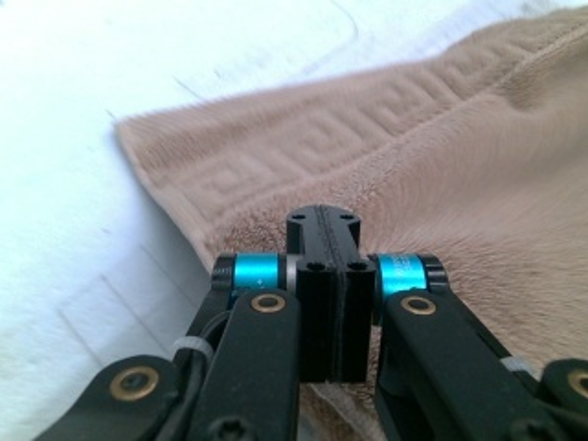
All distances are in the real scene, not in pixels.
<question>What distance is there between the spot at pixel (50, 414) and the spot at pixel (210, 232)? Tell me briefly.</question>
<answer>Around 8.6 cm.</answer>
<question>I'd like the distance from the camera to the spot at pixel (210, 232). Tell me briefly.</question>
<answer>Close to 17.1 cm.</answer>
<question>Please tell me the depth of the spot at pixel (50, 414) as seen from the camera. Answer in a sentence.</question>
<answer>I'd estimate 13.2 cm.</answer>
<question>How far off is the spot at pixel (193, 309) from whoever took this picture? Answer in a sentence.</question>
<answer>It's 16.1 cm away.</answer>
